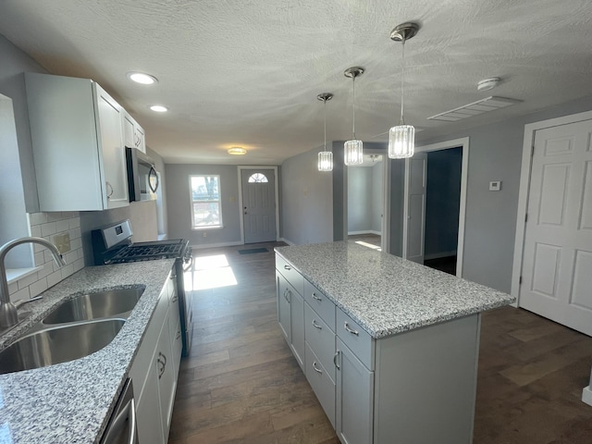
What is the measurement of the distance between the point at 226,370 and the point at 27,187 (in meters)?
1.78

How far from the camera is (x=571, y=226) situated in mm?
2520

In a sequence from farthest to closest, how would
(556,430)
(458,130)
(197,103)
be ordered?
(458,130) > (197,103) > (556,430)

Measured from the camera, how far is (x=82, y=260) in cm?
185

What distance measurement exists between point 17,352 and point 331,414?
1505mm

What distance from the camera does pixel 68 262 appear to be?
5.47ft

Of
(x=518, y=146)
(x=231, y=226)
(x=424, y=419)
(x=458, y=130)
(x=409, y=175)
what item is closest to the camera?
(x=424, y=419)

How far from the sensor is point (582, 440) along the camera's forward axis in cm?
146

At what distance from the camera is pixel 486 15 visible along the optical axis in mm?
1176

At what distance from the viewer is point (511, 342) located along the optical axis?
2361 millimetres

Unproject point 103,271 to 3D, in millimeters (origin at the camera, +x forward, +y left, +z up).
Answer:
(1779, 1338, -343)

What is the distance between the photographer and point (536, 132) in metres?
2.75

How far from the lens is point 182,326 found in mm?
2168

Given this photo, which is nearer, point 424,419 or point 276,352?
point 424,419

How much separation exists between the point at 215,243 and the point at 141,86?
517 cm

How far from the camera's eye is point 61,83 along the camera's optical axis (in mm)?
1376

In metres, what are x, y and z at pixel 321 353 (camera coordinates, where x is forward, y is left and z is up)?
(1.58, -0.16, -0.81)

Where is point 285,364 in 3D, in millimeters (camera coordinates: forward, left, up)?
(2141, 89, -1192)

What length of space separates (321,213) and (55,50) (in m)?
3.78

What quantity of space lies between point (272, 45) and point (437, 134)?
3380mm

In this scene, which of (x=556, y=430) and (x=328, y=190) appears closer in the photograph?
(x=556, y=430)

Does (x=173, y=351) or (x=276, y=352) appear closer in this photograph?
(x=173, y=351)

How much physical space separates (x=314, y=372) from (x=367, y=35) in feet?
6.56
